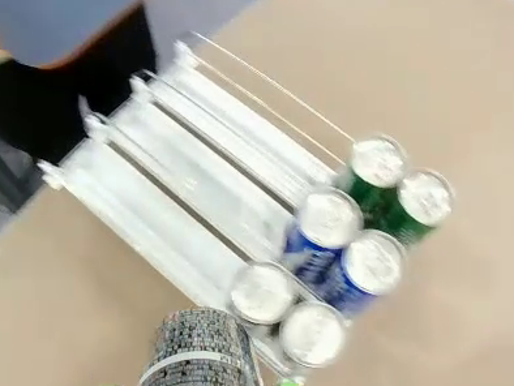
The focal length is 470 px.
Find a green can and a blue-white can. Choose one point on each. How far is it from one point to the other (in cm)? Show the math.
Green can: pixel (424, 202), depth ~ 36.3 cm
Blue-white can: pixel (328, 218), depth ~ 36.5 cm
Difference across the image ~ 8.8 cm
Depth difference = 36.5 - 36.3 = 0.2 cm
Straight-line distance = sqrt(difference across the image**2 + depth difference**2) = sqrt(8.8**2 + 0.2**2) = 8.8 cm
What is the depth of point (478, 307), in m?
0.473
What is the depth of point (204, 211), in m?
0.520
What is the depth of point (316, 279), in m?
0.443
